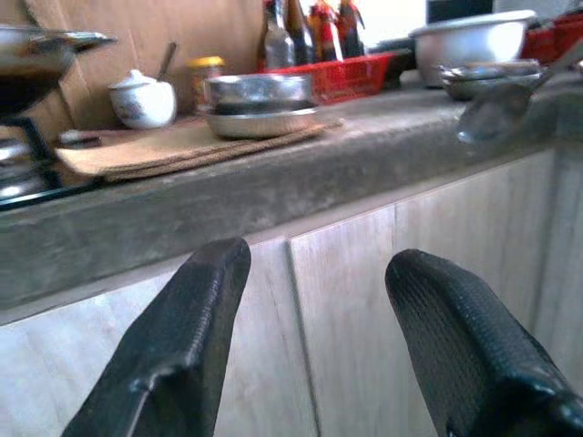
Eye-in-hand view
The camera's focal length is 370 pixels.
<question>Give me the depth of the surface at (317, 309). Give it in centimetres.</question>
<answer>47.5 cm</answer>
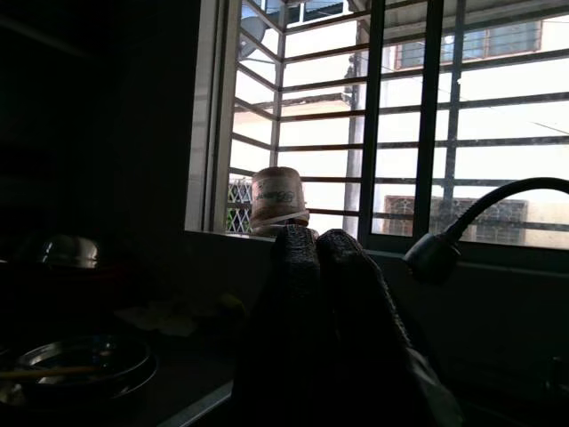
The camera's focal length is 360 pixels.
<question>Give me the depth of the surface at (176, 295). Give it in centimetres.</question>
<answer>85.7 cm</answer>
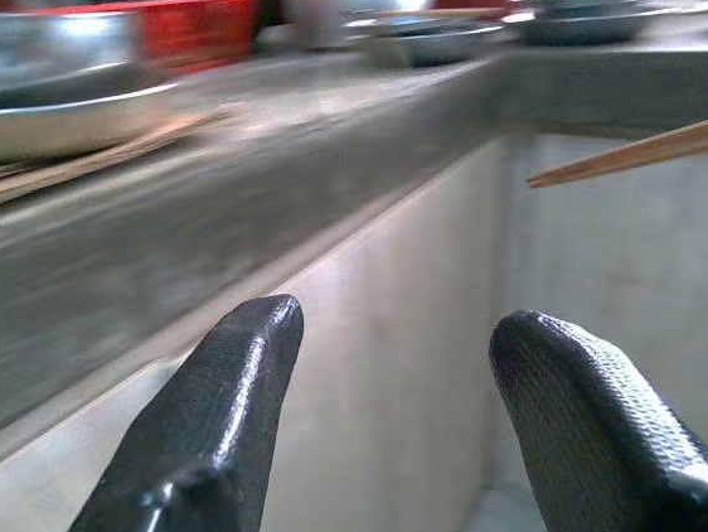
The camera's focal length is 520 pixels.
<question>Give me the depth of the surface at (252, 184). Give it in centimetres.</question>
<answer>30.7 cm</answer>
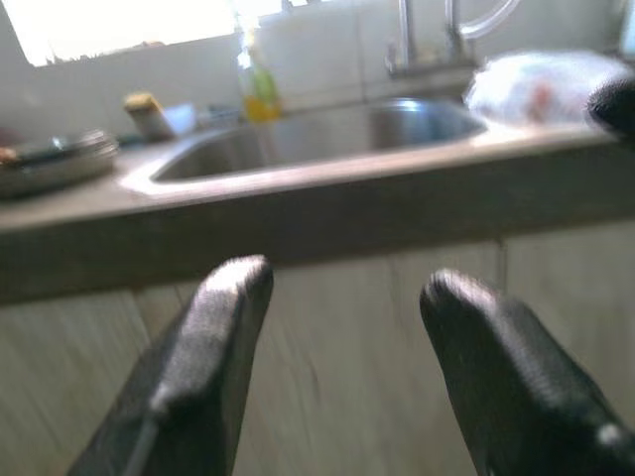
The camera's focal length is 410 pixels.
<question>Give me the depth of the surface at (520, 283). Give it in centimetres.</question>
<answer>41.8 cm</answer>
